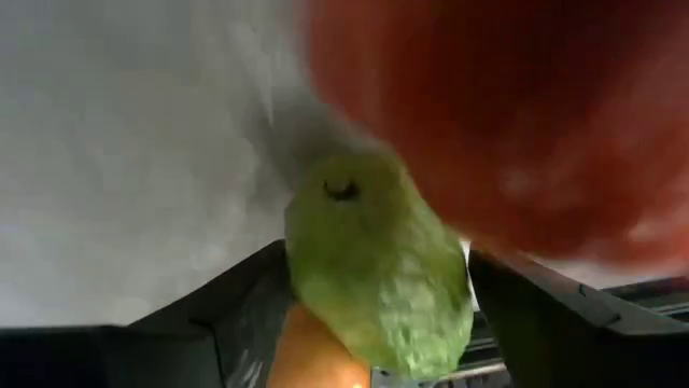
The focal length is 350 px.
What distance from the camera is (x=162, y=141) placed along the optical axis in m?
0.100

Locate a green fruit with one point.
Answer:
[377, 274]

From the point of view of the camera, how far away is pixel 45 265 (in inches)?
5.25

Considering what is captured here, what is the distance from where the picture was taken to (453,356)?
9.9 cm

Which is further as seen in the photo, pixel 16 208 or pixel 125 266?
pixel 125 266

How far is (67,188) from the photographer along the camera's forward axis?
4.22 inches

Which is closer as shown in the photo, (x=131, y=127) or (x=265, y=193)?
(x=131, y=127)

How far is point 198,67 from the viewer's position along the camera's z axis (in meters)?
0.086

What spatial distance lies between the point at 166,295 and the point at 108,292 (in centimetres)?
2.4

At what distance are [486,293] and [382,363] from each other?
34mm

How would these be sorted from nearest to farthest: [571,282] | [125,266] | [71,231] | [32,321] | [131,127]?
[571,282], [131,127], [71,231], [125,266], [32,321]

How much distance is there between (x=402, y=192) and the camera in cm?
9.2

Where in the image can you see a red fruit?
[506,120]

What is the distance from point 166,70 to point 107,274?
4.06 inches

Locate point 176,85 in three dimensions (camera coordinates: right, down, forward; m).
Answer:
(-0.044, -0.029, 0.088)

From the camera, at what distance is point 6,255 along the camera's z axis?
126 millimetres

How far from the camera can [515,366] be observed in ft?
0.269

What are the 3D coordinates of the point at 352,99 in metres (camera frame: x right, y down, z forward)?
(0.001, -0.028, 0.100)

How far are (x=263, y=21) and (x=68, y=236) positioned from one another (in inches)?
4.20
